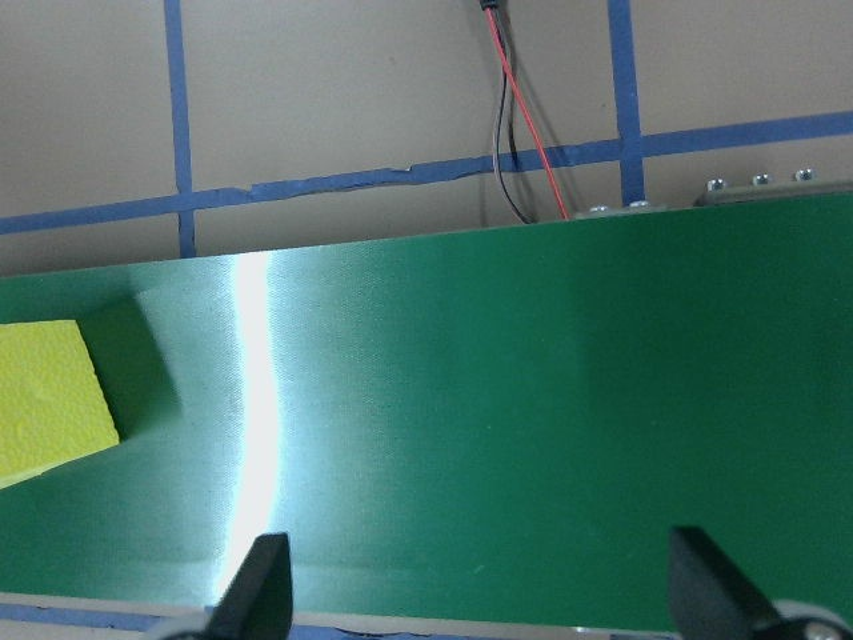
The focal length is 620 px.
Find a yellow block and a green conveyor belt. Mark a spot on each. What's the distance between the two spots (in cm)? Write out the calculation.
Yellow block: at (55, 414), depth ≈ 25.1 cm
Green conveyor belt: at (477, 420), depth ≈ 23.3 cm
Difference in the image plane ≈ 17.1 cm
Depth difference = 25.1 - 23.3 = 1.8 cm
Straight-line distance = √(difference in the image plane² + depth difference²) = √(17.1² + 1.8²) = 17.2 cm
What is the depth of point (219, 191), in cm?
33.8
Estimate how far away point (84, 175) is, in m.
0.359
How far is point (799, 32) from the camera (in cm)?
26.7
